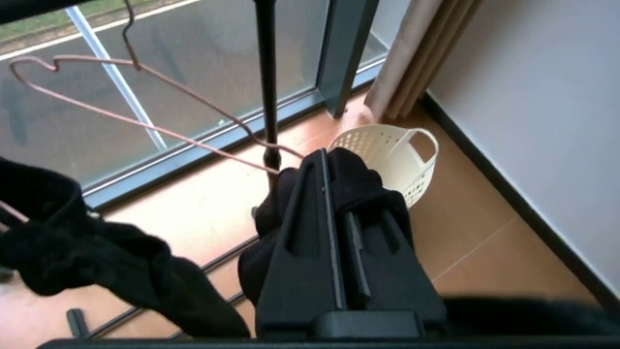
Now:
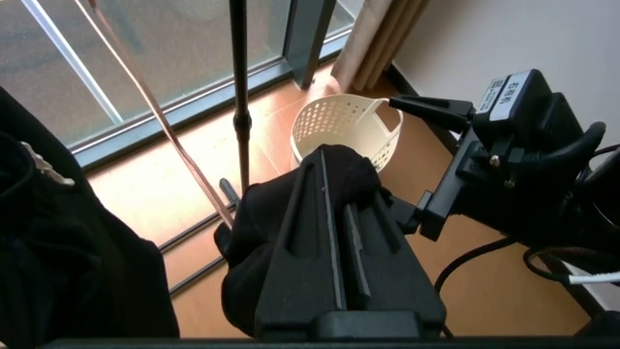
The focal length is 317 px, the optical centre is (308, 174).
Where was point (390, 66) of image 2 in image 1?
[425, 94]
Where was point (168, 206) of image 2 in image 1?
[201, 232]
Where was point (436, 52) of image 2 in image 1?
[473, 80]
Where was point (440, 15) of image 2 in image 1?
[477, 44]
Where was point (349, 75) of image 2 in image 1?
[382, 104]
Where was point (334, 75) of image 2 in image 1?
[367, 104]
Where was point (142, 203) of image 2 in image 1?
[177, 228]
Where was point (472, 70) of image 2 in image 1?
[513, 98]
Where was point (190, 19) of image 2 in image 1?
[228, 55]
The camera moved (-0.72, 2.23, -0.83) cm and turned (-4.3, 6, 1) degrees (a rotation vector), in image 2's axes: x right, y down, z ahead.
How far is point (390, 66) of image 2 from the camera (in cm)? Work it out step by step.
In image 1: (425, 94)
Lens distortion: small
Without the rotation = (425, 94) rotated by (4.3, -6, -1) degrees = (389, 69)
Parallax in y = 69 - 66 = 3 px, too small to triangulate
Estimated depth ≈ 169.2 cm
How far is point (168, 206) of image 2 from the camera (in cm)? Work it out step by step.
In image 1: (201, 232)
Lens distortion: small
Without the rotation = (201, 232) rotated by (4.3, -6, -1) degrees = (165, 212)
Parallax in y = 212 - 206 = 6 px, too small to triangulate
Estimated depth ≈ 127.5 cm
